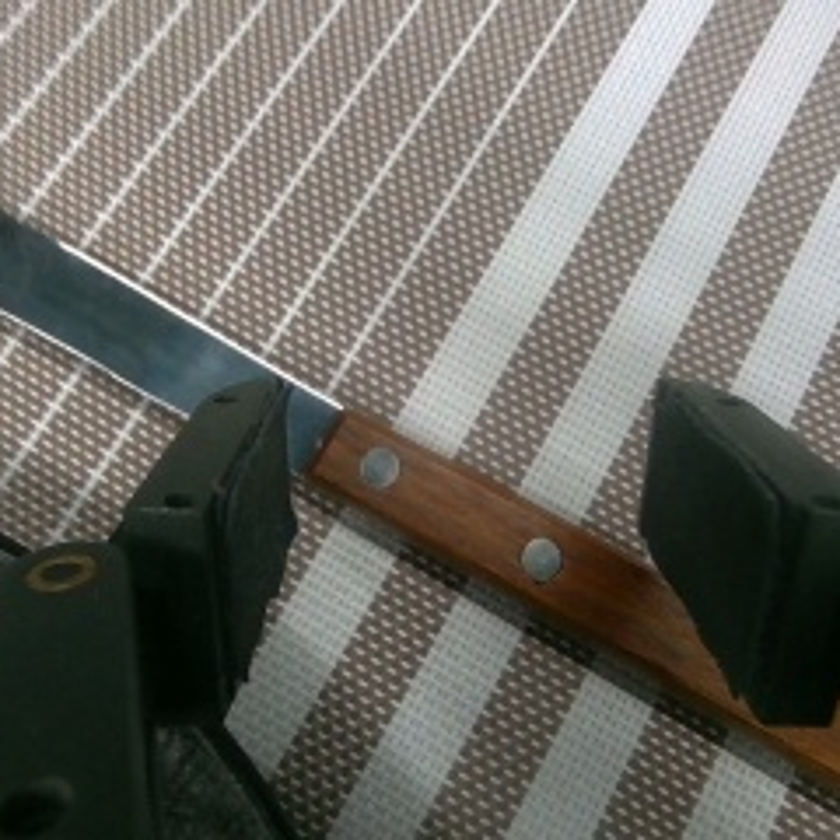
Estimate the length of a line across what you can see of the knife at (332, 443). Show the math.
Physical size ≈ 1.3 cm
Edges: (311, 482), (353, 409)
Apparent size = √((353 − 311)² + (482 − 409)²) = 84 px
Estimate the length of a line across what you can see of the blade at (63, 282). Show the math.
Physical size ≈ 1.4 cm
Edges: (40, 326), (79, 256)
Apparent size = √((79 − 40)² + (326 − 256)²) = 80 px
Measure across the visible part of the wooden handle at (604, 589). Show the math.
Physical size ≈ 1.4 cm
Edges: (577, 636), (625, 554)
Apparent size = √((625 − 577)² + (636 − 554)²) = 95 px
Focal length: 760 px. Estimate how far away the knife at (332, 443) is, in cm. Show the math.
Distance from the camera = focal length × physical size ÷ apparent size = 760 × 1.3 ÷ 84 = 11.8 cm
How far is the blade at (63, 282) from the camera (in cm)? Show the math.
Distance from the camera = focal length × physical size ÷ apparent size = 760 × 1.4 ÷ 80 = 13.3 cm
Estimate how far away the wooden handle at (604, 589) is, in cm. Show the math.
Distance from the camera = focal length × physical size ÷ apparent size = 760 × 1.4 ÷ 95 = 11.2 cm
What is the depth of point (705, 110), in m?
0.136
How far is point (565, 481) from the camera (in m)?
0.121
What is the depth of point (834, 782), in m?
0.102
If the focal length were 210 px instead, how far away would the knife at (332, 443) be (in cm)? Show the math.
Distance from the camera = focal length × physical size ÷ apparent size = 210 × 1.3 ÷ 84 = 3.2 cm
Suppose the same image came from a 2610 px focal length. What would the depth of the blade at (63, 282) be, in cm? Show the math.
Distance from the camera = focal length × physical size ÷ apparent size = 2610 × 1.4 ÷ 80 = 45.7 cm
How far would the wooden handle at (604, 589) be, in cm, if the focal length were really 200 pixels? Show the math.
Distance from the camera = focal length × physical size ÷ apparent size = 200 × 1.4 ÷ 95 = 2.9 cm
